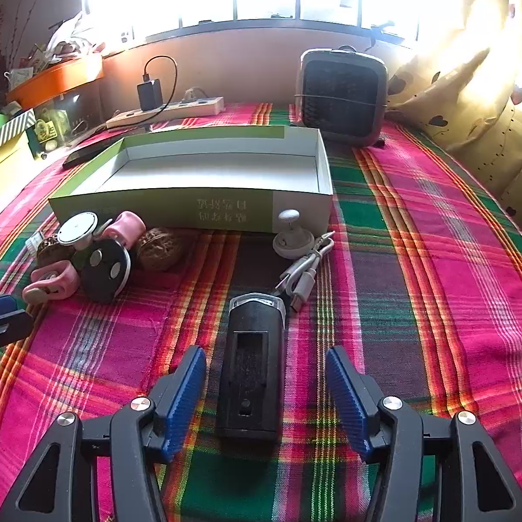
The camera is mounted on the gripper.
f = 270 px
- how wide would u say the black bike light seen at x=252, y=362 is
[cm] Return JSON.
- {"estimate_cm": 2.5}
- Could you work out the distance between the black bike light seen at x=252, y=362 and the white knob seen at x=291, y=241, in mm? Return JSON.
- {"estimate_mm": 84}
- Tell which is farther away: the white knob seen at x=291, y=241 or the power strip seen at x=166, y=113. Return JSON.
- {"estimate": "power strip"}
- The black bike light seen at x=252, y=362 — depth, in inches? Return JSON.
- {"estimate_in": 4.1}
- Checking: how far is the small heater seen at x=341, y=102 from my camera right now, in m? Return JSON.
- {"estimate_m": 0.265}
